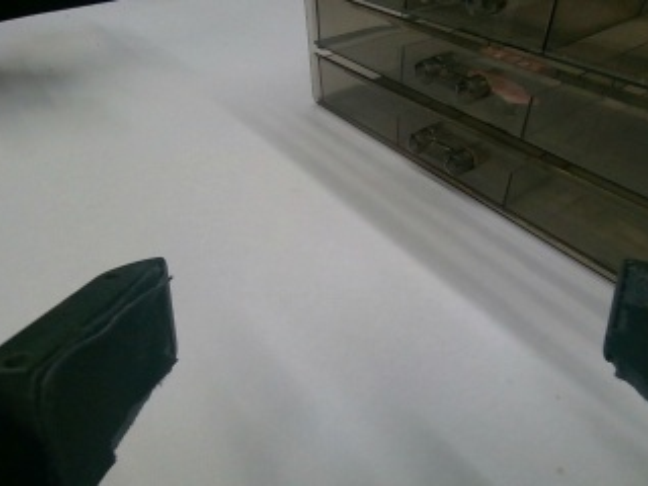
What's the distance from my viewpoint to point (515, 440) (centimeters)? approx. 12.2 cm
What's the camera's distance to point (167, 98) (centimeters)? approx. 31.7 cm
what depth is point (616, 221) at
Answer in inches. approx. 5.9 in
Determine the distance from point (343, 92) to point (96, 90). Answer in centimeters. approx. 19.8 cm
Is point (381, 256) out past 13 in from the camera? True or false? false
